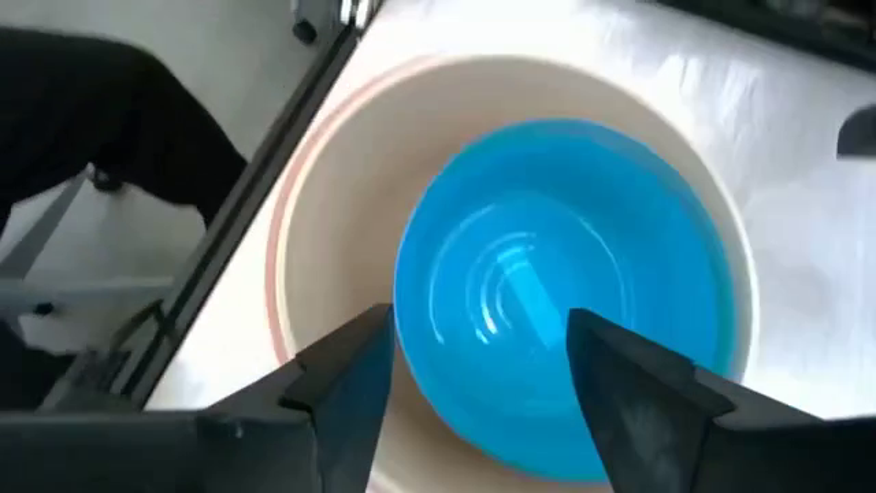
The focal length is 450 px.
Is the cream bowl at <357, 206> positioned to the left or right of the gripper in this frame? left
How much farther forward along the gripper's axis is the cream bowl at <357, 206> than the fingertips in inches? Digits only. 3
